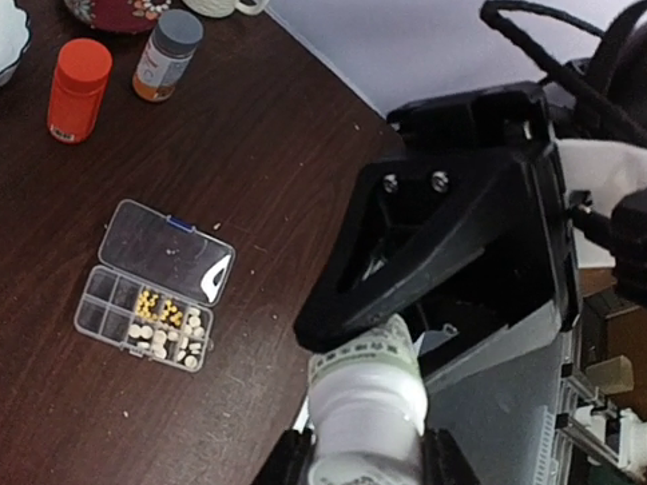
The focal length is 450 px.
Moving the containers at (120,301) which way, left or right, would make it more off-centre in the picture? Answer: Left.
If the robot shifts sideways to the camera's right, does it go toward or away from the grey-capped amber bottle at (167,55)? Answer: Away from.
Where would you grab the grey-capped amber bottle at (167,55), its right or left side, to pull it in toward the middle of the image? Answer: Right.
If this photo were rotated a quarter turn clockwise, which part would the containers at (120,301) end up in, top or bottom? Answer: Top.
